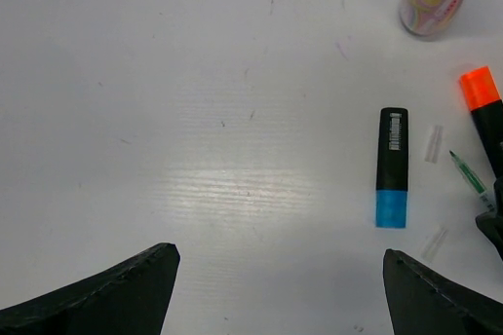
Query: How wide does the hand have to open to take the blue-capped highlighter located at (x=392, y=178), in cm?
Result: 2.6 centimetres
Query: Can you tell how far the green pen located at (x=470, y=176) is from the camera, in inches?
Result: 13.4 inches
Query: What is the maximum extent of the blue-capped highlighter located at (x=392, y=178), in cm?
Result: 10.3 centimetres
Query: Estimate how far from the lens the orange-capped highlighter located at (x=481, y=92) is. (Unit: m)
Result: 0.327 metres
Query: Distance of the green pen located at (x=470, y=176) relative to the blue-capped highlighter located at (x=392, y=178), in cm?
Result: 7.5 centimetres
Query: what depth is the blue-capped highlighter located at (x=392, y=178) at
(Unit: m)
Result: 0.327 metres
